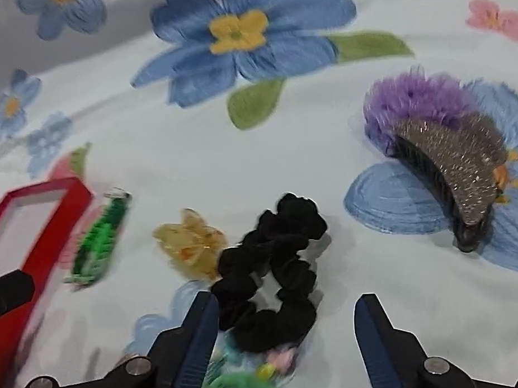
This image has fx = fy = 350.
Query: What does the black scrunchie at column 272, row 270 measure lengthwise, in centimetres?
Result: 7.8
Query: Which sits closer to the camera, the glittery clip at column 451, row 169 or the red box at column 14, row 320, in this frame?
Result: glittery clip
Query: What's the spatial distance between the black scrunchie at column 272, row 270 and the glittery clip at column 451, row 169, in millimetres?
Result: 111
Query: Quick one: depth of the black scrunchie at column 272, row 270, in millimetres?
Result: 176
